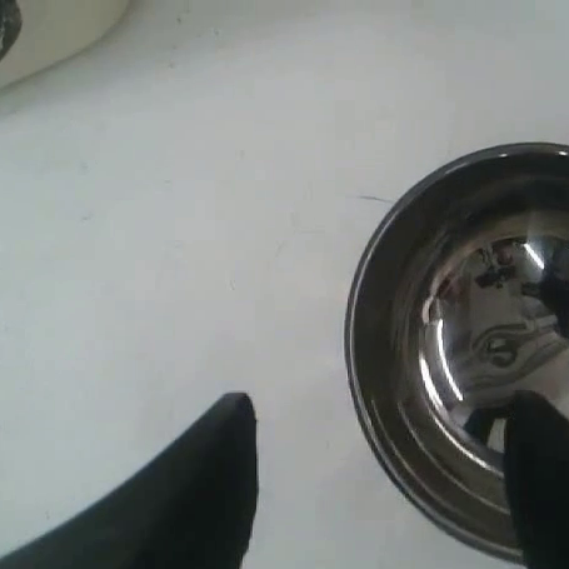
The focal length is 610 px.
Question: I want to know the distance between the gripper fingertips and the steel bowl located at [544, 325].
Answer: 9.3 cm

